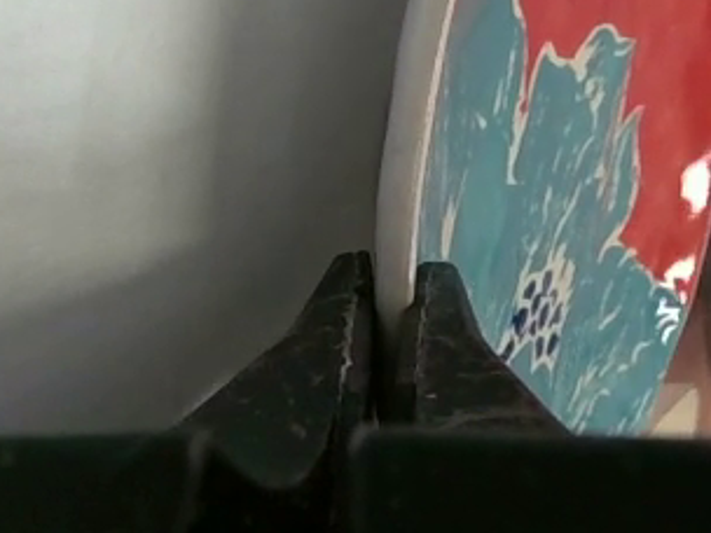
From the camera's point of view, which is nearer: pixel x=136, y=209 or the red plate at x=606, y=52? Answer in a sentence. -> Of the red plate at x=606, y=52 and pixel x=136, y=209, the one nearer the lens is pixel x=136, y=209.
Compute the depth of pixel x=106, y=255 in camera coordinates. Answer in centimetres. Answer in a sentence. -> From where the picture was taken, pixel x=106, y=255 is about 11.4 centimetres away.
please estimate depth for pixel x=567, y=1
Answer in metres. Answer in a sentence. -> In this image, the depth of pixel x=567, y=1 is roughly 0.187 metres.
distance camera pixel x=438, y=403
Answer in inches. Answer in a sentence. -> Pixel x=438, y=403 sits 3.5 inches from the camera.
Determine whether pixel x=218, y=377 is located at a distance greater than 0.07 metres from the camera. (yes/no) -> yes
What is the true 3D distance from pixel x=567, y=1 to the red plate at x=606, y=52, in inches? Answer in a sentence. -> The straight-line distance between pixel x=567, y=1 and the red plate at x=606, y=52 is 1.3 inches.
